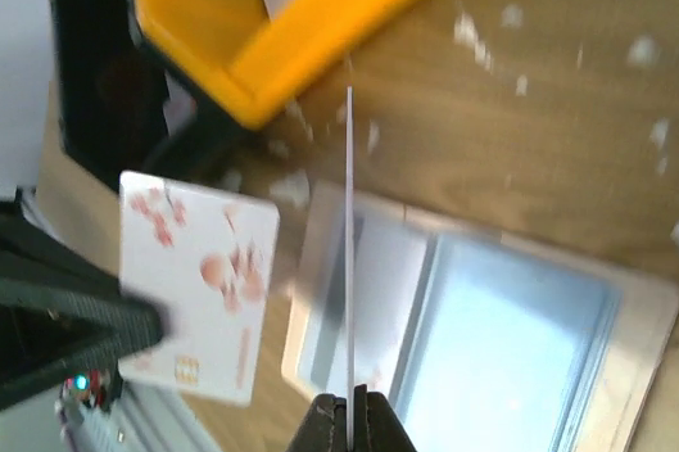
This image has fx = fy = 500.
From this photo, how wide is the white card at 197,244?

5.5 centimetres

Estimate depth: the white card at 197,244.

17.3 centimetres

